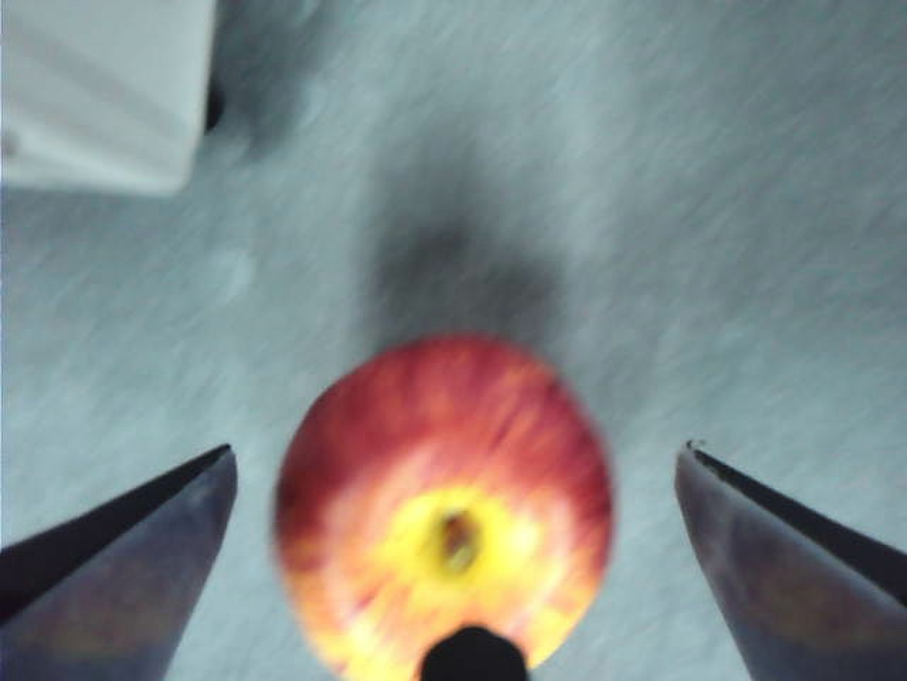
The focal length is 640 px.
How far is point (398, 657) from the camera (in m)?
0.123
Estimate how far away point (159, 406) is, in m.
0.198
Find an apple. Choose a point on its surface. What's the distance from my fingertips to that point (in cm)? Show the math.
Where the fingertips would meet: pixel (464, 461), depth ≈ 13.4 cm
Apple: pixel (442, 507), depth ≈ 12.3 cm
Ahead = object depth - fingertip depth = 12.3 - 13.4 = -1.1 cm
Right of the fingertips ≈ -0.4 cm
Down from the fingertips ≈ 0.7 cm
Straight-line distance = √(ahead² + right² + down²) = √((-1.1)² + (-0.4)² + 0.7²) = 1.4 cm
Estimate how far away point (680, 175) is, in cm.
18.5
